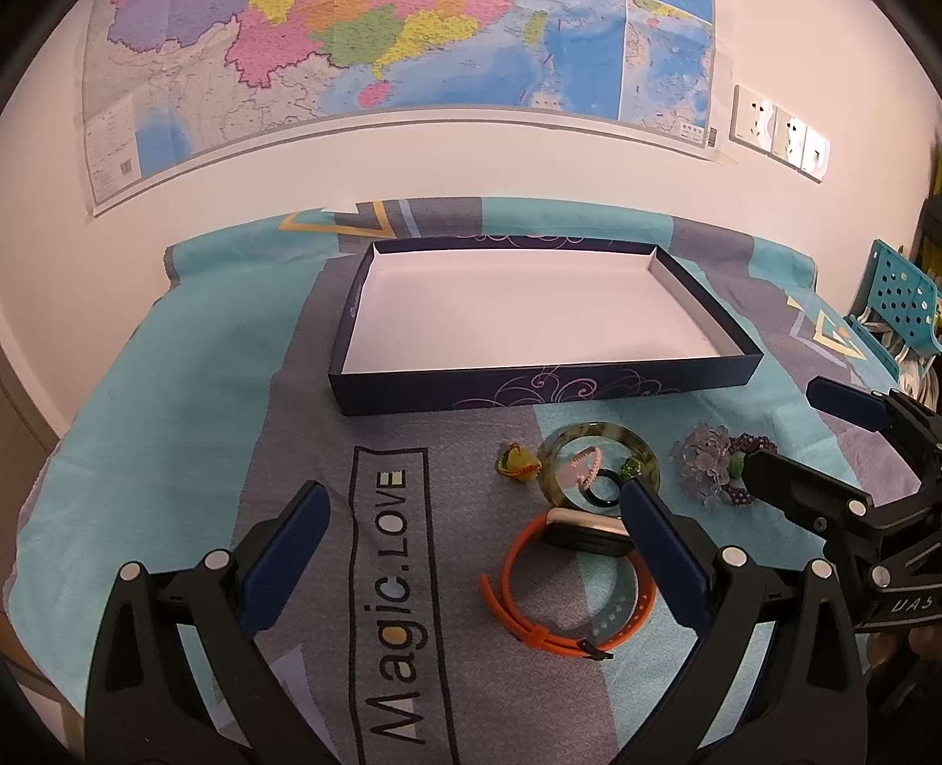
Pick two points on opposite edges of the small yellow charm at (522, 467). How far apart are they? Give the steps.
Real span ≈ 2.1 cm
Opposite edges: (501, 453), (536, 477)
Span in the image = √((536 - 501)² + (477 - 453)²) = 42 px
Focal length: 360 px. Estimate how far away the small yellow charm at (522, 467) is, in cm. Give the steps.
Distance = focal length · real span / span in the image = 360 · 2.1 / 42 = 18.0 cm
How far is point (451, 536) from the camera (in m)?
0.153
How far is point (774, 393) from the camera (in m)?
0.220
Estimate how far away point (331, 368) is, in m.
0.185
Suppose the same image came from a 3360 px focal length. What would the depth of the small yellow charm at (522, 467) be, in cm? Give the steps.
Distance = focal length · real span / span in the image = 3360 · 2.1 / 42 = 168.0 cm
